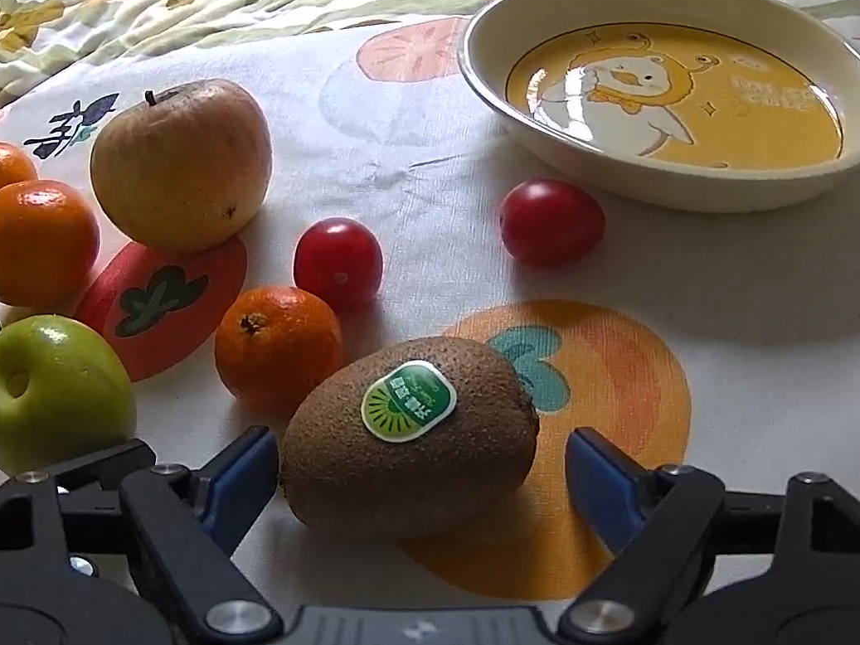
Operator: which is wider irl, the kiwi or the green sticker? Return JSON.
Robot: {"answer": "kiwi"}
Operator: Looking through the camera, how would the green apple @ (x=51, y=397) have to move, left/right, up/down and forward/back, to end up at the kiwi @ (x=356, y=483)? [centimeters] Count left and up and forward as positive. Return JSON.
Robot: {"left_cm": -8.8, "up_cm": -1.1, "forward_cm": -2.2}
Operator: Assuming the green apple stays put, should the bowl @ (x=697, y=94) be carried down or up in the picture to reach it? Return JSON.
Robot: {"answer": "down"}
Operator: If the bowl @ (x=697, y=94) stays put, does the kiwi need a nudge closer to the camera or farther from the camera to meet it? Return JSON.
Robot: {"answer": "farther"}
Operator: Someone wants to drag the bowl @ (x=697, y=94) to the green sticker. Do they drag it right or left in the picture? Return JSON.
Robot: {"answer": "left"}
